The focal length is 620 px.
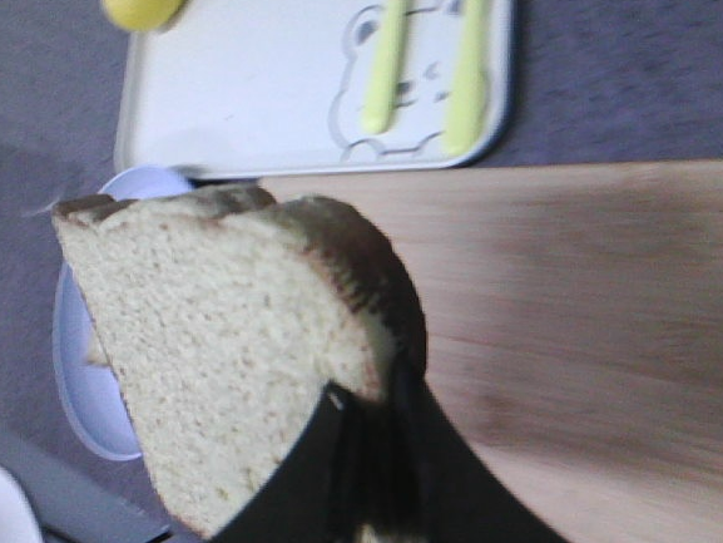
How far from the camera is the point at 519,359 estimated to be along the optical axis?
27.6cm

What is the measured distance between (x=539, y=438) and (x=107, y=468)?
366 millimetres

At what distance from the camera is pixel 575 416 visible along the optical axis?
257mm

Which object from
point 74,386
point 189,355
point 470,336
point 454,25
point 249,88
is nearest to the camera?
point 189,355

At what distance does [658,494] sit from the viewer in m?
0.234

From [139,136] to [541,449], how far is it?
426 mm

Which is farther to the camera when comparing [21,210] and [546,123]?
[21,210]

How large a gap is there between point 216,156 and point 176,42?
5.17 inches

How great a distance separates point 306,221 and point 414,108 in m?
0.258

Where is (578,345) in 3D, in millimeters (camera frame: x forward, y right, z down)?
(260, 91, 31)

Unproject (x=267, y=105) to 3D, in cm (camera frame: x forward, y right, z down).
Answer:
(43.1, -6.6, -11.6)

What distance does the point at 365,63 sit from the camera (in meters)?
0.379

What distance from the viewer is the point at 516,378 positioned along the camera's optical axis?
275 millimetres

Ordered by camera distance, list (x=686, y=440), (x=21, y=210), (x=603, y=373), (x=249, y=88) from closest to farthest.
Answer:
(x=686, y=440), (x=603, y=373), (x=249, y=88), (x=21, y=210)

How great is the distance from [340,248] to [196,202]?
36 mm

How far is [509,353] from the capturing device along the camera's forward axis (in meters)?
0.278

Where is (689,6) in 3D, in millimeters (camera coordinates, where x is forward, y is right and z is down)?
(267, 142, -115)

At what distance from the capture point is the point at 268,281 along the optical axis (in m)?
0.111

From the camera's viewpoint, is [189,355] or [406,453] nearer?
[406,453]

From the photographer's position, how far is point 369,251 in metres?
0.108

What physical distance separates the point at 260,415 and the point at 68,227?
79 millimetres

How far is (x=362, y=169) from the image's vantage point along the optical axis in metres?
0.350

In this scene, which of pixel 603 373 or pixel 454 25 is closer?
pixel 603 373
